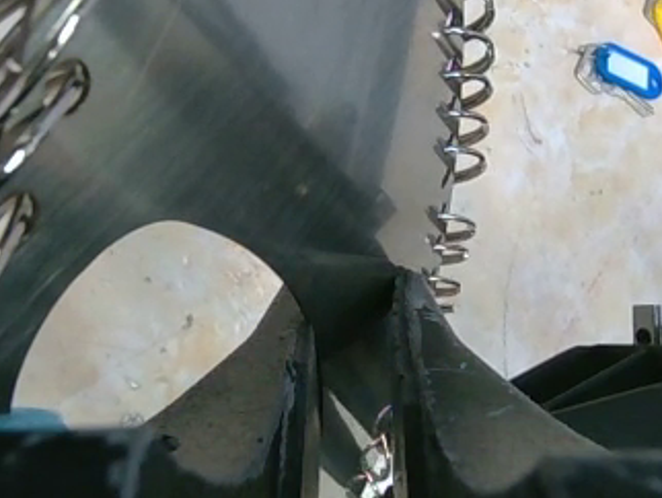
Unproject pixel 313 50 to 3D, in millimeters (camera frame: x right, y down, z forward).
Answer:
(-2, -28, 111)

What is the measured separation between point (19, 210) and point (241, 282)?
0.803ft

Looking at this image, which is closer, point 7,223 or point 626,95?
point 7,223

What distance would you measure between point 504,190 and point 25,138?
0.325 meters

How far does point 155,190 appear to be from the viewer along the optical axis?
0.100 metres

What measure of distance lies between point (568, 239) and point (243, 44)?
1.061ft

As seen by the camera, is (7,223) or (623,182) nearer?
(7,223)

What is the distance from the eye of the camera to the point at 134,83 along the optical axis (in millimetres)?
93

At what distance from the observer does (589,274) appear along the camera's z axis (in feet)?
1.310

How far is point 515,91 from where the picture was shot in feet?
1.307

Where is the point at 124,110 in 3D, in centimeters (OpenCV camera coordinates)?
(-2.4, -1.6, 9.3)

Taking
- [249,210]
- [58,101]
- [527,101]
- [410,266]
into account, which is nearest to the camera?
[58,101]

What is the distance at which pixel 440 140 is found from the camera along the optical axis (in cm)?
14.1

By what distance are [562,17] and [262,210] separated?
1.149ft

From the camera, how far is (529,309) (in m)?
0.383

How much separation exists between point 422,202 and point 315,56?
0.137 feet

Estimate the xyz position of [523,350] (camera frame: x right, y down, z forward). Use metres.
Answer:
(0.090, 0.047, 0.378)

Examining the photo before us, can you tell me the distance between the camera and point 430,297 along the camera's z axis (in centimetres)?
13.2

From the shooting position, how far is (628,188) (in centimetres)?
41.7

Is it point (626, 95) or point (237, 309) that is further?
point (626, 95)

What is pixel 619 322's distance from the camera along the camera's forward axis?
0.402 m

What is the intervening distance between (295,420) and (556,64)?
1.201 feet

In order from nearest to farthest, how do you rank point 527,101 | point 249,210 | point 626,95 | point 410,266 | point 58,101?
point 58,101
point 249,210
point 410,266
point 527,101
point 626,95
